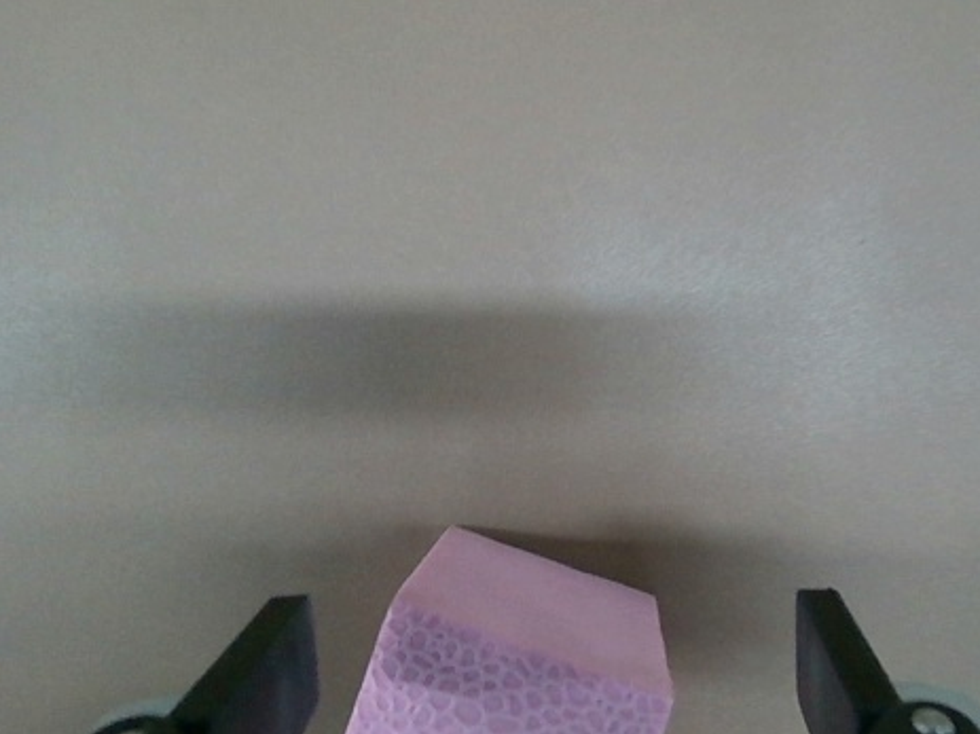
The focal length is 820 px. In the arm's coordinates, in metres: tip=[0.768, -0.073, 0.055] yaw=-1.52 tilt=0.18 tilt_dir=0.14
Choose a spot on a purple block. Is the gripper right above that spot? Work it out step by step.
Purple block: pixel (515, 692)
Going straight down, the gripper lands at: (573, 545)
Error right in the picture ≈ -0.008 m
Error up in the picture ≈ -0.014 m
Picture right, in the arm's axes = (cos(yaw), sin(yaw)) = (cos(-1.52), sin(-1.52)) = (0.051, -0.999)
Picture up, in the arm's axes = (-sin(yaw), cos(yaw)) = (0.999, 0.051)
Move = error right × picture right + error up × picture up = -0.008 × (0.051, -0.999) + (-0.014) × (0.999, 0.051) = (-0.014, 0.007) m
Target = tip + move = (0.768, -0.073) + (-0.014, 0.007) = (0.754, -0.066) m
Distance to move = √((-0.014)² + 0.007²) = 0.016 m
Lined up (within 0.02 m)? 0.016 < 0.02, so yes
